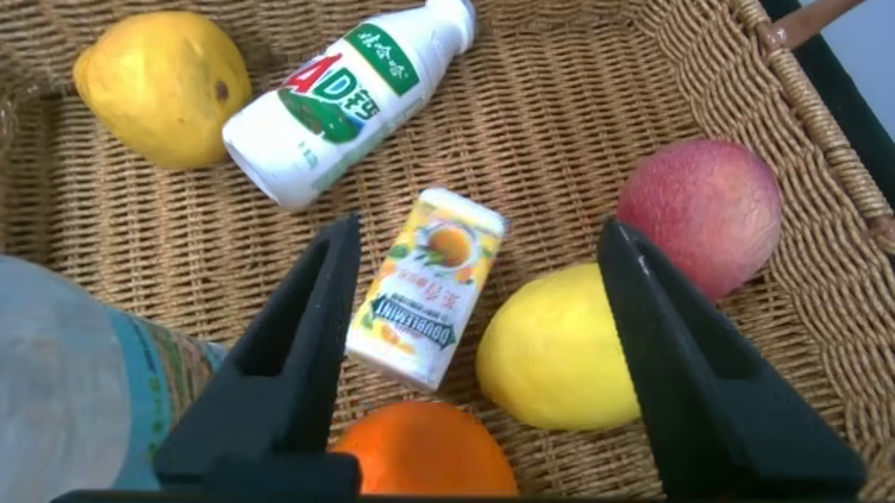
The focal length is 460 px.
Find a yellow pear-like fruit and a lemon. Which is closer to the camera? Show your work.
Yellow pear-like fruit: pixel (160, 84), depth ≈ 19.2 cm
Lemon: pixel (561, 348), depth ≈ 16.4 cm
Depths: 16.4 < 19.2
Closer: lemon
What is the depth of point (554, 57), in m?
0.286
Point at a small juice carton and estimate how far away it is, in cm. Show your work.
Location: (425, 285)
Opposite edges: (385, 374), (467, 199)
Apparent size = √((467 − 385)² + (374 − 199)²) = 193 px
True size ≈ 8.1 cm
Depth = focal length × true size / apparent size = 460 × 8.1 / 193 = 19.3 cm
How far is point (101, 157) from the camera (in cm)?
24.1
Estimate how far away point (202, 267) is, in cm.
22.5
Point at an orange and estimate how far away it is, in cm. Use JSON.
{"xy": [413, 468], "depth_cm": 13.6}
